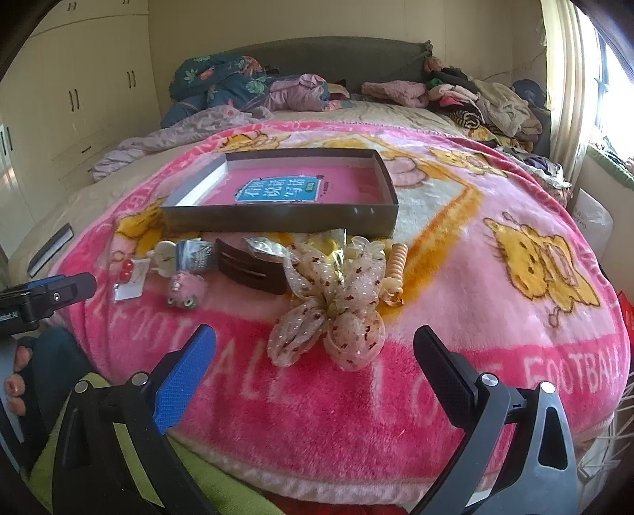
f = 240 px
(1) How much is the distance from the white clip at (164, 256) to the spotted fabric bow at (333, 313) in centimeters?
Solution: Measured point to point, the white clip at (164, 256) and the spotted fabric bow at (333, 313) are 19.1 cm apart.
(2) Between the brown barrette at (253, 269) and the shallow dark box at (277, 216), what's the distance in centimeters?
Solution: The direct distance between the brown barrette at (253, 269) and the shallow dark box at (277, 216) works out to 7.0 cm.
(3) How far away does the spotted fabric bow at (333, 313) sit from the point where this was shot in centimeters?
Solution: Looking through the camera, the spotted fabric bow at (333, 313) is about 18.7 cm away.
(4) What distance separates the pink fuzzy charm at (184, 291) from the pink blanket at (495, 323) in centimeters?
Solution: The actual distance between the pink fuzzy charm at (184, 291) and the pink blanket at (495, 323) is close to 29.5 cm.
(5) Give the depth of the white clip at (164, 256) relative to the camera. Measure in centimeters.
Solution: The distance between the lens and the white clip at (164, 256) is 23.2 cm.
